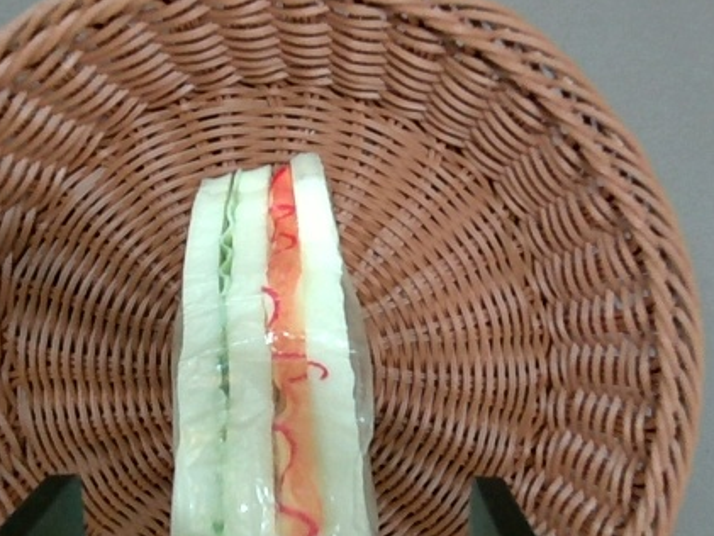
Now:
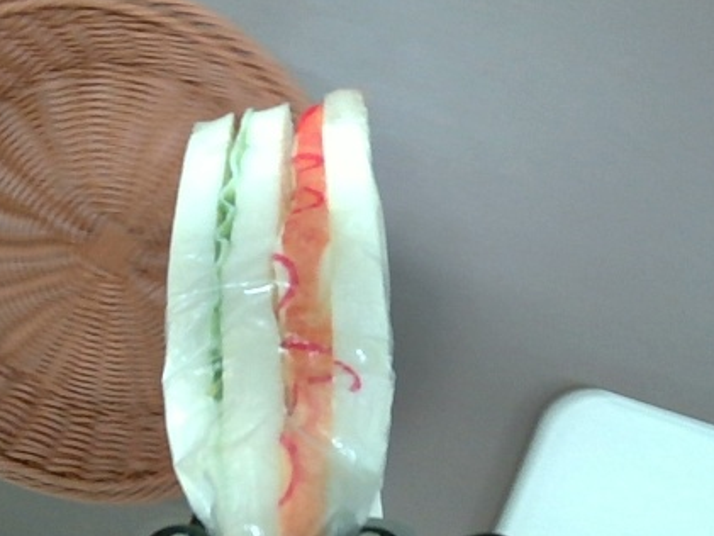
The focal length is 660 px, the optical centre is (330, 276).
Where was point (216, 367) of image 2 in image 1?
moved
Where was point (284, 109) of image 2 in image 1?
moved
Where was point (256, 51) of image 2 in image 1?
[620, 130]
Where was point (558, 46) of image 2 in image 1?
out of view
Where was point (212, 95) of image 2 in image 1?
[481, 174]
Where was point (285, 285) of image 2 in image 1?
moved
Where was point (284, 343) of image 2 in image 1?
moved
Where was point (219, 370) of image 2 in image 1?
moved
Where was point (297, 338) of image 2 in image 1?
moved
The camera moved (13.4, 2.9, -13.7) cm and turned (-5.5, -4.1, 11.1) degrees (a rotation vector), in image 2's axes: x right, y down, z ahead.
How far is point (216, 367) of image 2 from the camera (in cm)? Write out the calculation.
Match in image 1: it moved, so can't triangulate
Depth by eye ≈ 12.6 cm
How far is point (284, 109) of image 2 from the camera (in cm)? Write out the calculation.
Match in image 1: it moved, so can't triangulate
Depth by eye ≈ 15.3 cm
